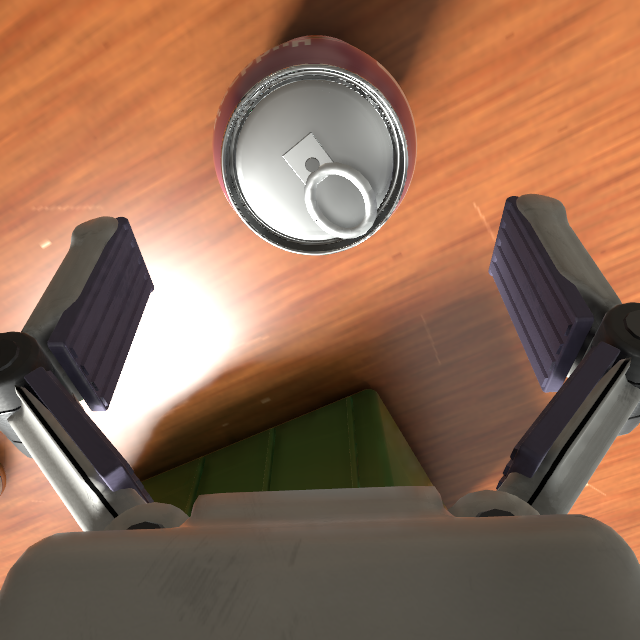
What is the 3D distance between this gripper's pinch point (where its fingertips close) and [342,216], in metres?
0.025

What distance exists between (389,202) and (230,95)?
57 millimetres

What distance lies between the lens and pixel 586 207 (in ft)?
0.883

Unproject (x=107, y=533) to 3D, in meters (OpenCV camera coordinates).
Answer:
(-0.025, 0.025, 0.058)

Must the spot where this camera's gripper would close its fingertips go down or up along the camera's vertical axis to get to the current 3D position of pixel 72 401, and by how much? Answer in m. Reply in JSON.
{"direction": "down", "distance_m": 0.036}

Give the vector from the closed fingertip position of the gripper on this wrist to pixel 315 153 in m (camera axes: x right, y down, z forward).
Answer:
(-0.001, -0.028, 0.010)

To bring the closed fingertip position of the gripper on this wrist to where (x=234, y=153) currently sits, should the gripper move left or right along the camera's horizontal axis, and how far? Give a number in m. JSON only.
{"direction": "left", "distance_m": 0.025}

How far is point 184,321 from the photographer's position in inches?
12.03

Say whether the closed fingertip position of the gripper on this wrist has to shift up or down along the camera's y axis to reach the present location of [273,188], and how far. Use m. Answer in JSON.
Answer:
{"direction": "up", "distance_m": 0.019}

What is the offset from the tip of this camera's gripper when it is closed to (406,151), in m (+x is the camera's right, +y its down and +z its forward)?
(0.026, -0.028, 0.008)

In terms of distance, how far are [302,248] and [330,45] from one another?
0.193 ft

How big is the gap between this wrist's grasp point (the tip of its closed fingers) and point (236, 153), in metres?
0.039

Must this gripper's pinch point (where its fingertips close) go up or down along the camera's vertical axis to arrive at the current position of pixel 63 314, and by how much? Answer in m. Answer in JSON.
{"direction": "down", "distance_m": 0.020}

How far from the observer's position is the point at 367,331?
30.9 cm

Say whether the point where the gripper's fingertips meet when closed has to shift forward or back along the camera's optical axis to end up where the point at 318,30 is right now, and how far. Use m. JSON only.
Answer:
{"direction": "forward", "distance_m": 0.092}

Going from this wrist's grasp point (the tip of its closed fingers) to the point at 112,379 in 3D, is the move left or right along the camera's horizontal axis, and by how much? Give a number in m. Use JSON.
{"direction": "left", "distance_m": 0.048}

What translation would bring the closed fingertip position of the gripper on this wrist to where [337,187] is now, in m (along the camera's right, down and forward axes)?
(0.006, -0.020, 0.016)

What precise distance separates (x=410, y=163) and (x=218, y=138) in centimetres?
6.0

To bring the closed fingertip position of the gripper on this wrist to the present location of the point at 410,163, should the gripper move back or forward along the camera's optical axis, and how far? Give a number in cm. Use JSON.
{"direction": "forward", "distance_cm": 1.9}

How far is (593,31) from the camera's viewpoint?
0.227 meters
